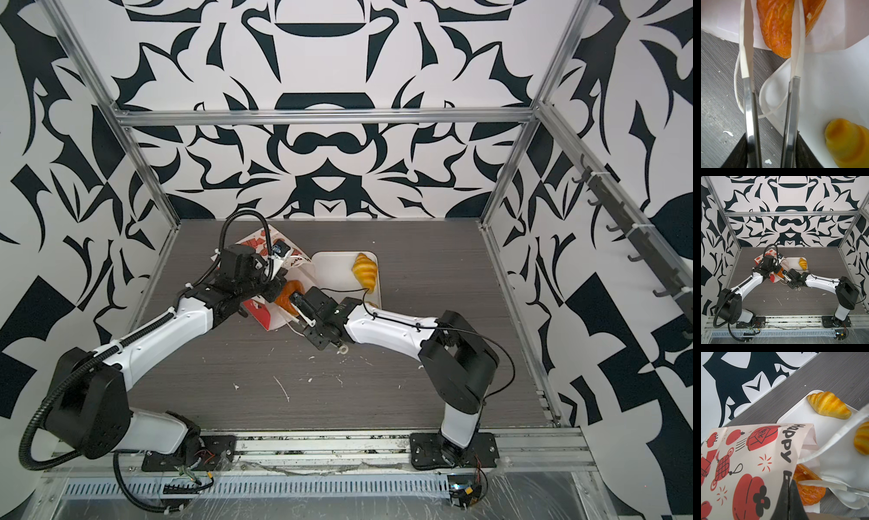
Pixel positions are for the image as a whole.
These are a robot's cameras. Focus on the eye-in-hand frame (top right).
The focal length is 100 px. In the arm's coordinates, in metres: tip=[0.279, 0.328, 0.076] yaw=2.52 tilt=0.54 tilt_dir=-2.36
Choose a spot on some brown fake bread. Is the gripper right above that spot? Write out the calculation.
Brown fake bread: at (774, 22)
Spot straight below the gripper: (767, 119)
Error right in the picture: about 0.004 m
Error up in the picture: about 0.114 m
Picture right, in the arm's axes = (cos(yaw), sin(yaw)) = (cos(2.52), sin(2.52)) = (-0.813, 0.582)
Picture up, in the arm's axes = (-sin(yaw), cos(yaw)) = (-0.582, -0.813)
Move = error right * picture right + error up * picture up = 0.004 * (-0.813, 0.582) + 0.114 * (-0.582, -0.813) = (-0.070, -0.090) m
New position = tip + move = (0.279, 0.328) + (-0.070, -0.090) = (0.209, 0.238) m
Distance to move = sqrt((-0.070)^2 + (-0.090)^2) = 0.114 m
Lined up (within 0.02 m)? 0.114 >= 0.02, so no
